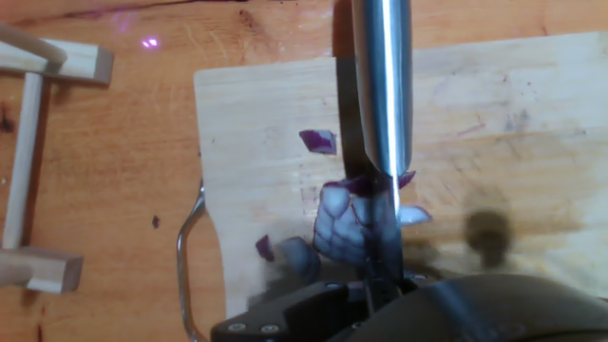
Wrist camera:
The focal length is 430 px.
[request] What's the camera's distance to the spot at [550, 158]? A rough figure will do. Reply in plain English.
[reply] In this image, the depth of the spot at [550, 158] is roughly 248 millimeters.
[request] Please give distance of the spot at [428, 153] from the spot at [67, 32]. A rough figure will do. Reply in plain English.
[reply] The real-world distance between the spot at [428, 153] and the spot at [67, 32] is approximately 230 millimeters.
[request] Quick one: depth of the spot at [67, 32]? A rough figure will do. Reply in plain English.
[reply] The depth of the spot at [67, 32] is 265 millimeters.
[request] what depth is the spot at [205, 42] at
A rough figure will do. Reply in plain English.
[reply] Seen from the camera, the spot at [205, 42] lies at a depth of 265 millimeters.
[request] From the camera, how far is the spot at [526, 68]? A rough figure will do. Reply in plain English.
[reply] The camera depth at the spot at [526, 68] is 250 millimeters.
[request] What's the depth to the spot at [71, 303]? A rough figure will do. Reply in plain English.
[reply] The spot at [71, 303] appears at a camera distance of 261 millimeters.
[request] How far apart, point to point, are the spot at [550, 158] and the spot at [526, 68]? A rough figure will do. Reply in plain English.
[reply] Straight-line distance, the spot at [550, 158] to the spot at [526, 68]: 53 millimeters.
[request] what is distance between the spot at [564, 223] and the spot at [71, 303]
A rough figure will do. Reply in plain English.
[reply] Between the spot at [564, 223] and the spot at [71, 303], the distance is 294 millimeters.
